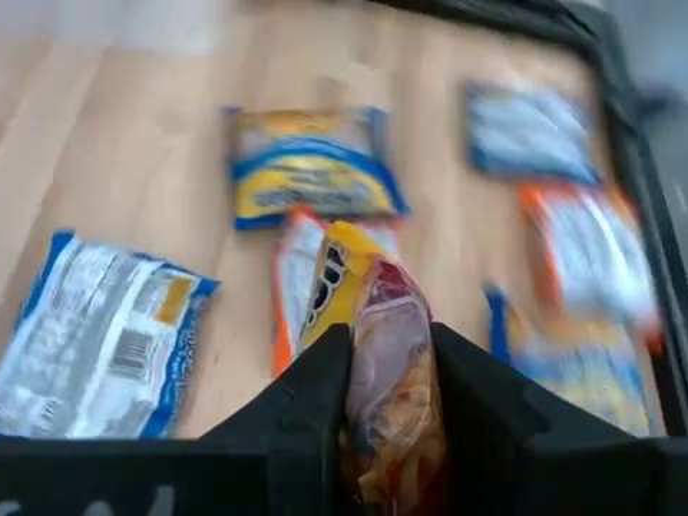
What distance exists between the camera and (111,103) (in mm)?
403

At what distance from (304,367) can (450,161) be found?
0.41 metres

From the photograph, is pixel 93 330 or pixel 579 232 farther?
pixel 579 232

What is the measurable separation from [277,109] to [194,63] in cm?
9.0

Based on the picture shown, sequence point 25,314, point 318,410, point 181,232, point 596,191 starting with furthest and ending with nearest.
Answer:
point 596,191
point 181,232
point 25,314
point 318,410

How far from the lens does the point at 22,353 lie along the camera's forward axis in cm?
27.8

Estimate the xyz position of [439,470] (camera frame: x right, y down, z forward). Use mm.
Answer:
(17, 37, 81)

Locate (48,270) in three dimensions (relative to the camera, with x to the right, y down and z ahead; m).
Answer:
(-0.193, 0.008, 0.303)

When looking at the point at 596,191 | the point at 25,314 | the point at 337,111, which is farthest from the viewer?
the point at 596,191

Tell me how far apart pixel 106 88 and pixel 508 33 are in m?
0.46

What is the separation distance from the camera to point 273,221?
371 millimetres

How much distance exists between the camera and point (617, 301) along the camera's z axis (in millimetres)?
397

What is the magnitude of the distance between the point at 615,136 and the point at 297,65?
14.10 inches

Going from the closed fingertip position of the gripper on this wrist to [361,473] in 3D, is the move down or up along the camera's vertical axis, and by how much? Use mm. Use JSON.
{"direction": "down", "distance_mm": 18}

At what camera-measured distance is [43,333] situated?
284 mm

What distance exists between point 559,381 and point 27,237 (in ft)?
1.32

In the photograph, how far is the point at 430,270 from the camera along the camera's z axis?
404 mm

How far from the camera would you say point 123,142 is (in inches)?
15.34

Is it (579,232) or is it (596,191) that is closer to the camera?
(579,232)

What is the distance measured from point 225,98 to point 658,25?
2.73 meters

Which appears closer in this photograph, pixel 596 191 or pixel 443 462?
pixel 443 462

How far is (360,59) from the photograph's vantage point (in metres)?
0.49

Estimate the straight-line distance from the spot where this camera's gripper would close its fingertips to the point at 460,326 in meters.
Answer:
0.29

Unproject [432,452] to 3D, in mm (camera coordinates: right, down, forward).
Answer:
(15, 33, 80)

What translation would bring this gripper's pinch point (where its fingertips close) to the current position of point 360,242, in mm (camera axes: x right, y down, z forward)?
(-7, -23, 8)

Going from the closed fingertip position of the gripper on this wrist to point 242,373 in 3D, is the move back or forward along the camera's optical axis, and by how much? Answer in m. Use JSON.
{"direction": "forward", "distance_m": 0.224}

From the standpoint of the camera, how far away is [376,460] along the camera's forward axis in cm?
7.8
